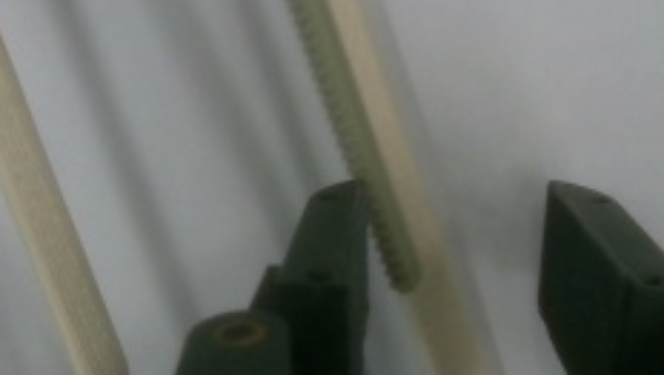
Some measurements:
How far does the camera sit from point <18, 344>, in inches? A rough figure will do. About 6 inches.
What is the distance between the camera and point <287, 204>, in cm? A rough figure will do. Roughly 13 centimetres.
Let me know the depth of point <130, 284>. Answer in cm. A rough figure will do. Close to 14 centimetres.
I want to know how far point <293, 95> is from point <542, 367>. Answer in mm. About 73 millimetres apart.
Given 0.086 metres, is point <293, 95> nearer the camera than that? No
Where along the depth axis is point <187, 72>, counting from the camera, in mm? Around 128 millimetres.
